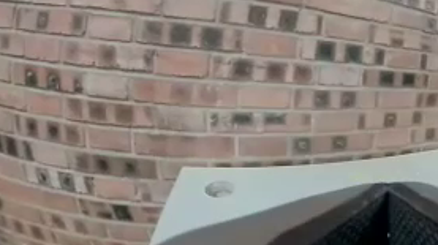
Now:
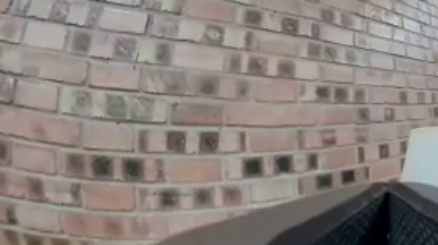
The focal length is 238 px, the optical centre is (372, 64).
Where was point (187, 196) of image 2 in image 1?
[260, 68]
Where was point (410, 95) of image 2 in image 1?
out of view
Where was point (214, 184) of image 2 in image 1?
[288, 60]
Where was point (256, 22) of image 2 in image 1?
out of view
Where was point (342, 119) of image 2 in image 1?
[411, 24]
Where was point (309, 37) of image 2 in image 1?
out of view
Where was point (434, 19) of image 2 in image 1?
out of view
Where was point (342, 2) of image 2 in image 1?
out of view
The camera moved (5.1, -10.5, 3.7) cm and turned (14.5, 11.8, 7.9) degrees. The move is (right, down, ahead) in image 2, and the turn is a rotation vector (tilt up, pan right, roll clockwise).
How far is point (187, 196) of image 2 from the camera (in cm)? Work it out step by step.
Match in image 1: (260, 68)
Lens distortion: too large to triangulate
Depth by eye ≈ 38.0 cm
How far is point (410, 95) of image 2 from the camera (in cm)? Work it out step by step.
Match in image 1: out of view, so can't triangulate
Depth by eye ≈ 86.7 cm
